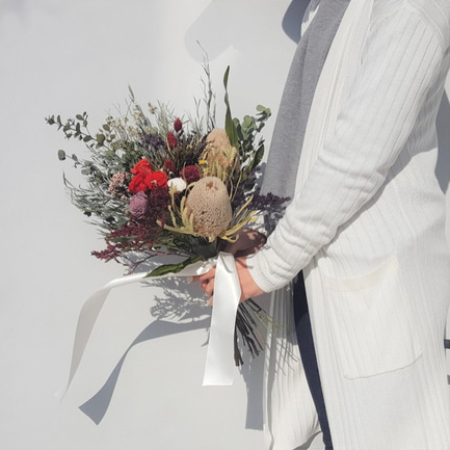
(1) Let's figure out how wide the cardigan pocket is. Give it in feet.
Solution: 0.5 ft.
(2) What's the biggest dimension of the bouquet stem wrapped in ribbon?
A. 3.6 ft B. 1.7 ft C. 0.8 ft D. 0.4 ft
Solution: B. 1.7 ft
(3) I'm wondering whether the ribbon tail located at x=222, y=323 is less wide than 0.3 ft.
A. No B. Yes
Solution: B. Yes
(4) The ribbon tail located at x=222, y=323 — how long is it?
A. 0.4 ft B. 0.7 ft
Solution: B. 0.7 ft
